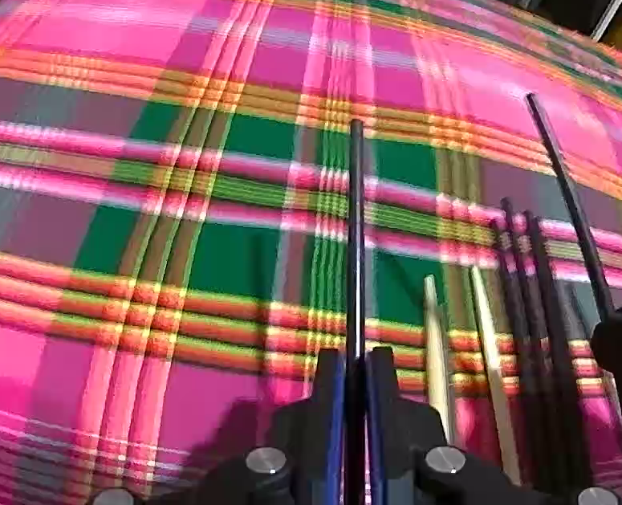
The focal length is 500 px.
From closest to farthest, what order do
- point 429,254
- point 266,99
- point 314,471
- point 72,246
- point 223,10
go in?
1. point 314,471
2. point 72,246
3. point 429,254
4. point 266,99
5. point 223,10

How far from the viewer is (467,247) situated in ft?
0.766

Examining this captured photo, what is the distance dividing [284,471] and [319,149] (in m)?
0.193

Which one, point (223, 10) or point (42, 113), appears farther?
point (223, 10)

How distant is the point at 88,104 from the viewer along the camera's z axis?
0.237m

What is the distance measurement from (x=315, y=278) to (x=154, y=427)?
8.9cm

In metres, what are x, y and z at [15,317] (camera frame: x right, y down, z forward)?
(-0.114, 0.025, 0.164)

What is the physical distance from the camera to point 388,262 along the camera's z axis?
21.8cm

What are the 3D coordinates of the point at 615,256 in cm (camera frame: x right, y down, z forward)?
(18.1, 0.4, 25.6)

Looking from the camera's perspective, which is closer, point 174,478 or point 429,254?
point 174,478

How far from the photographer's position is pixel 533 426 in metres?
0.182

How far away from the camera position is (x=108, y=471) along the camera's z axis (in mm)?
143

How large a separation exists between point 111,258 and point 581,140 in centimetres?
32.2

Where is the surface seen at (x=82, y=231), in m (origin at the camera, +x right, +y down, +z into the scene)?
(-0.097, -0.008, 0.193)

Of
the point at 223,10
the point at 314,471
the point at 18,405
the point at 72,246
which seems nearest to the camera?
the point at 314,471

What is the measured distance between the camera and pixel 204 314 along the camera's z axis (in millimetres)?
185

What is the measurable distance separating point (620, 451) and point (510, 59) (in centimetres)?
32.4

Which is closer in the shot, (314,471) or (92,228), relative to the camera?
(314,471)

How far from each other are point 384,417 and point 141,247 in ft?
0.454

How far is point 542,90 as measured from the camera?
352mm

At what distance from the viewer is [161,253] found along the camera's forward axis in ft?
0.644

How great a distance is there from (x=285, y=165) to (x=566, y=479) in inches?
7.59

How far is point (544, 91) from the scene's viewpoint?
1.154 ft
